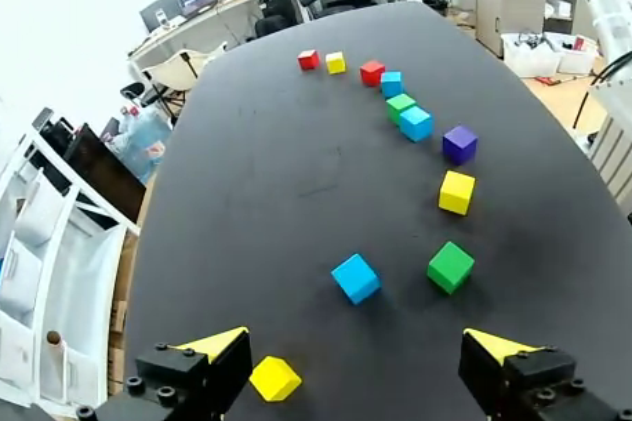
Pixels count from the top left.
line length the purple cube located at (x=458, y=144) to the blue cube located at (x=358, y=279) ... 190 millimeters
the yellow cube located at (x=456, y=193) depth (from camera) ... 277 millimeters
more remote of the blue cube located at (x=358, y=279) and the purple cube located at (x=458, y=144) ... the purple cube
